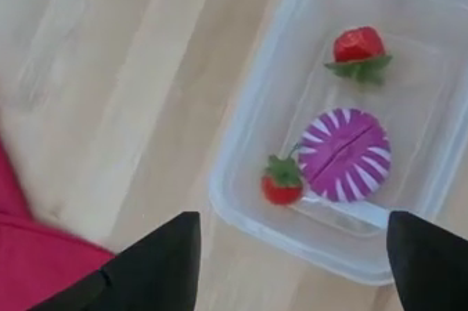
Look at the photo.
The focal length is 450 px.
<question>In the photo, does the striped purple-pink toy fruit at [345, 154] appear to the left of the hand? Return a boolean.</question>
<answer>False</answer>
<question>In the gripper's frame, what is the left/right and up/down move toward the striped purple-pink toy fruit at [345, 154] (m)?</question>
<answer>0.038 right; 0.028 down</answer>
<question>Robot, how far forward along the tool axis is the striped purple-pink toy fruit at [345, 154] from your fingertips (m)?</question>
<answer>0.138</answer>
